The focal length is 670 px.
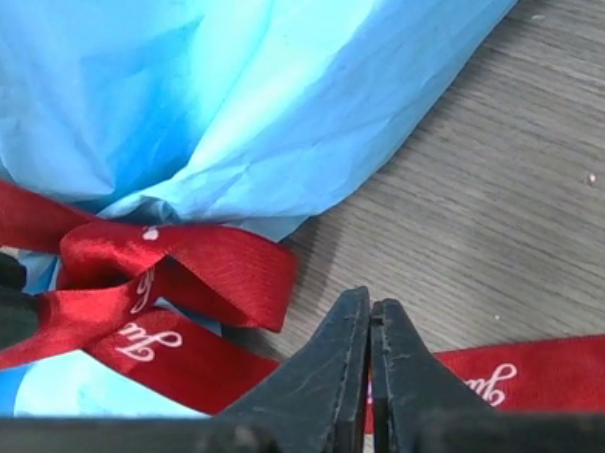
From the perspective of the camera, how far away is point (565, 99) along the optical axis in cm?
20.1

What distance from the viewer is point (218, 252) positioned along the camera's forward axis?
20.3 cm

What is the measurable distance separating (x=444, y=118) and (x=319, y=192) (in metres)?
0.05

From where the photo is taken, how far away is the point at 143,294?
0.21 m

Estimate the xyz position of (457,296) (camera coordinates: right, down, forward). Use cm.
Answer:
(5.2, 2.3, 21.8)

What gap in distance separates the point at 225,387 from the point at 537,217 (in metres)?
0.12

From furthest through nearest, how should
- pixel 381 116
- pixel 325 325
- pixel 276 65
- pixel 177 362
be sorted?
1. pixel 177 362
2. pixel 381 116
3. pixel 276 65
4. pixel 325 325

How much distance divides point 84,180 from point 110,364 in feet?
0.19

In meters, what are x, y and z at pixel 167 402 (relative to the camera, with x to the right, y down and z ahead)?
(-0.043, 0.058, 0.225)

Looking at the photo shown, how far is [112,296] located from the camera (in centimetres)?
20.4

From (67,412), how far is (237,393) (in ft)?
0.18

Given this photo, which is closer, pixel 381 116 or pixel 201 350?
pixel 381 116

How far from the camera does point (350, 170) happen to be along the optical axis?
203mm

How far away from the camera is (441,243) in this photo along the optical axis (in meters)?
0.22

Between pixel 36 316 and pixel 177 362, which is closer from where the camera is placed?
pixel 36 316

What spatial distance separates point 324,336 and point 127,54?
0.371ft

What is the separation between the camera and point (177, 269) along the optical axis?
215 mm

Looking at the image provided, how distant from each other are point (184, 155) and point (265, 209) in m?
0.04

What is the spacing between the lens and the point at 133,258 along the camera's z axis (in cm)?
19.4

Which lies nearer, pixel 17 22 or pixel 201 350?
pixel 17 22

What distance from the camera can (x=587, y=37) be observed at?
0.20m

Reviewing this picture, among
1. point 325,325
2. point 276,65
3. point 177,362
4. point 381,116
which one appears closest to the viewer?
point 325,325

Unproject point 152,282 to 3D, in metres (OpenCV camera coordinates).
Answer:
(-0.045, 0.017, 0.211)
